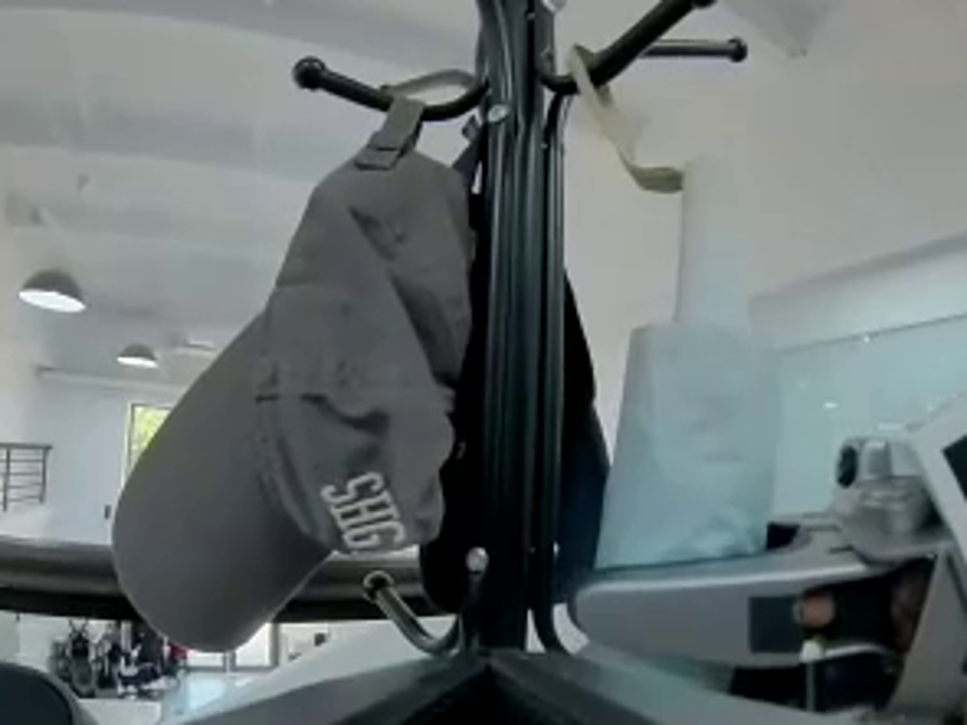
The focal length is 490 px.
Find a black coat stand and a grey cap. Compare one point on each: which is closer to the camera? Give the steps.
Black coat stand: pixel (509, 211), depth ≈ 25.9 cm
Grey cap: pixel (313, 428), depth ≈ 18.2 cm
Comparison: 18.2 < 25.9
Closer: grey cap
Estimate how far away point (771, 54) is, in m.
2.38
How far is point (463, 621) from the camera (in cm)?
23.4
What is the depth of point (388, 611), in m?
0.33
